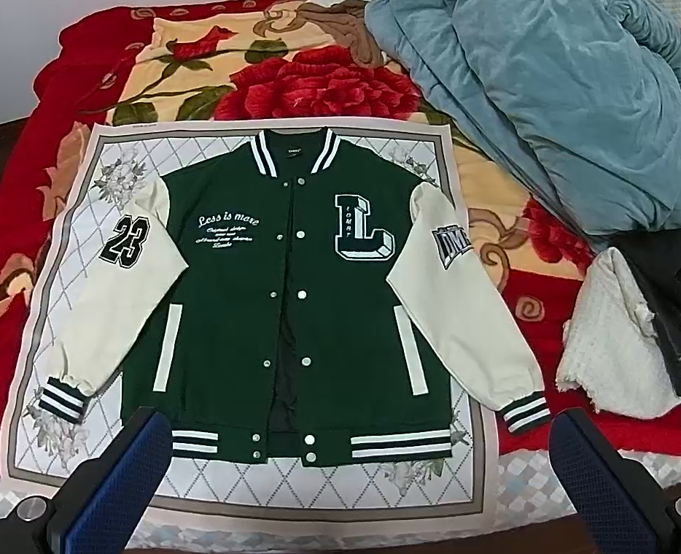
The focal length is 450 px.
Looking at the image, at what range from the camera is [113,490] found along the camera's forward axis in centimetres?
7.9

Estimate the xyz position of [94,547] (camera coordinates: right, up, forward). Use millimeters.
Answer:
(-51, -55, 67)

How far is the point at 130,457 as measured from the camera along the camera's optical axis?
8.9 centimetres

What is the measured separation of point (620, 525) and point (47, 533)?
113 mm

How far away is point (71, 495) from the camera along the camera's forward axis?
71 mm

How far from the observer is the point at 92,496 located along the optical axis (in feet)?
0.237

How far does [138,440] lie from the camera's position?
9.3 cm

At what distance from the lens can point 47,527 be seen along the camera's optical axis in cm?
6.1

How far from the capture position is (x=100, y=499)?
73mm

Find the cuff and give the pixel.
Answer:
[525,412]

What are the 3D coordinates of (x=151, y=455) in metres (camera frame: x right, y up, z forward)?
(-0.048, -0.045, 0.099)

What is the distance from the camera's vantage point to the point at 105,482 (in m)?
0.078
